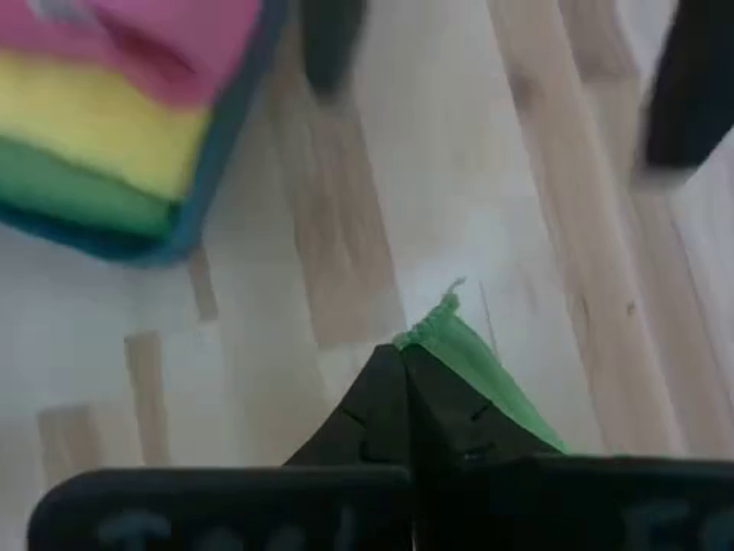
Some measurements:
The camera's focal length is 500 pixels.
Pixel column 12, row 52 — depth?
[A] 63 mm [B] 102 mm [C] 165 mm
[C]

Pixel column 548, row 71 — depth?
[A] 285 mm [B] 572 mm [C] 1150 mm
[A]

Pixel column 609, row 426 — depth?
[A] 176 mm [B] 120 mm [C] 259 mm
[C]

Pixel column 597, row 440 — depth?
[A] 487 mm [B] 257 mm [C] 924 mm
[B]

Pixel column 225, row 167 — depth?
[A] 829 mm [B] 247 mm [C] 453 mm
[B]

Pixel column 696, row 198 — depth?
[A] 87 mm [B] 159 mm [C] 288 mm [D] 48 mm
[C]

